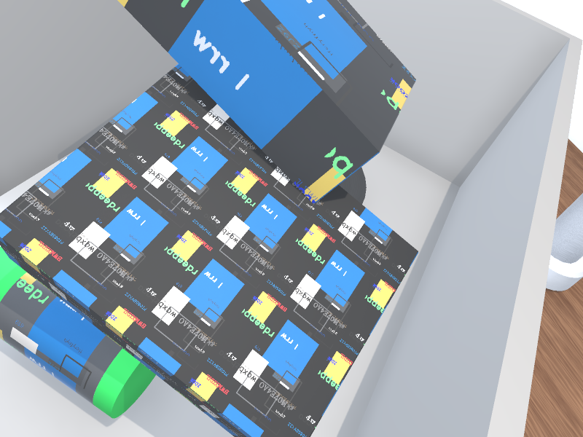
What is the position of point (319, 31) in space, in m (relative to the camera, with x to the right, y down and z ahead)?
(0.019, -0.125, 0.327)

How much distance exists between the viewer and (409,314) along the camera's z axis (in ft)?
1.539

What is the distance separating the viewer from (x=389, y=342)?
1.497ft

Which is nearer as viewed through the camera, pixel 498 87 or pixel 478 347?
pixel 478 347

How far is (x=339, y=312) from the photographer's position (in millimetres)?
302

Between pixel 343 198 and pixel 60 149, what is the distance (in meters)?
0.311

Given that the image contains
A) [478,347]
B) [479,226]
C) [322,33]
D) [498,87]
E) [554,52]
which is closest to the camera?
[478,347]

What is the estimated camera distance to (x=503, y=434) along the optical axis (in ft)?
0.588

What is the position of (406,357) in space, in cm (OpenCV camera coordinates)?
(8.8, 10.6, 37.5)

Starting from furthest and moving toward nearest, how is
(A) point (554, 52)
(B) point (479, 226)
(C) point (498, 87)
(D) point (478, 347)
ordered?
(C) point (498, 87)
(A) point (554, 52)
(B) point (479, 226)
(D) point (478, 347)

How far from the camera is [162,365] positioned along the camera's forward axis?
0.259m

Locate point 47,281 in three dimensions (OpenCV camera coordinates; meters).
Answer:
(-0.139, 0.036, 0.280)

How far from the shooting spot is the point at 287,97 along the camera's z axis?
0.955 feet

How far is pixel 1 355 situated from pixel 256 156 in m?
0.238

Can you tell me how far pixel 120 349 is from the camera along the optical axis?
316 millimetres

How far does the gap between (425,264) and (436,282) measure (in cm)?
10.9

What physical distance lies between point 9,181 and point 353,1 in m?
0.417

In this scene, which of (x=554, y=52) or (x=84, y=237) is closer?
(x=84, y=237)

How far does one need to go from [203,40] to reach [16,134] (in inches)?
9.03

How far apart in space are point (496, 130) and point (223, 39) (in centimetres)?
41.2

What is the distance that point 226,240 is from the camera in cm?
29.4

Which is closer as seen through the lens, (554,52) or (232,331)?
(232,331)

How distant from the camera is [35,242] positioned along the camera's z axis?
25.9 centimetres
